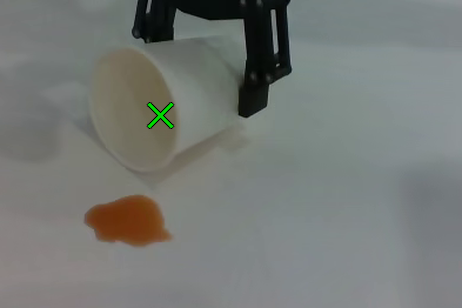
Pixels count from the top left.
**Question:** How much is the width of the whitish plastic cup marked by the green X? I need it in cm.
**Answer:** roughly 8.4 centimeters

